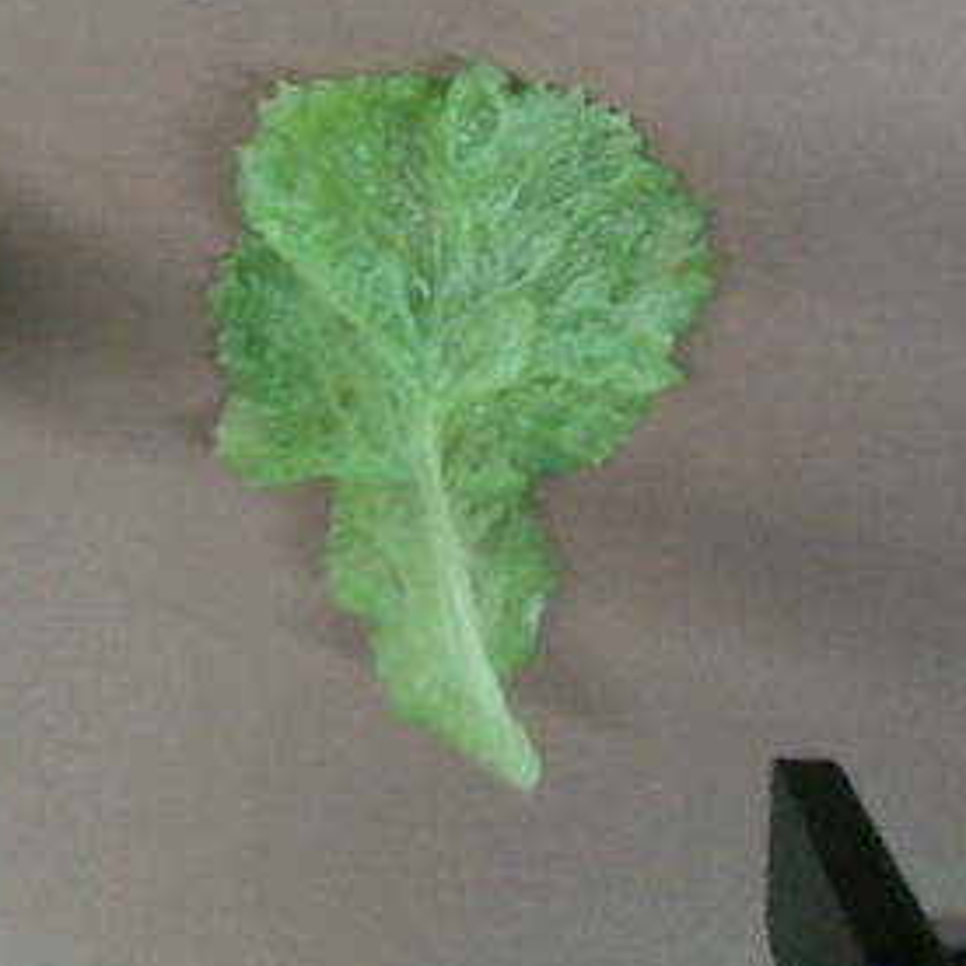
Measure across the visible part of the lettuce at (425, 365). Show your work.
Real span ≈ 13.6 cm
Edge pixels: (339, 607), (525, 86)
Apparent span = √((525 - 339)² + (607 - 86)²) = 553 px
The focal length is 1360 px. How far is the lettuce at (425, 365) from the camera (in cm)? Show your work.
Distance from the camera = focal length × real span / apparent span = 1360 × 13.6 / 553 = 33.4 cm
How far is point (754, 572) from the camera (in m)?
0.356
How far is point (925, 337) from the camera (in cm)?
33.1
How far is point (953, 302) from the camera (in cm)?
32.8
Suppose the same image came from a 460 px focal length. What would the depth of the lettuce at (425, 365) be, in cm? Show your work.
Distance from the camera = focal length × real span / apparent span = 460 × 13.6 / 553 = 11.3 cm
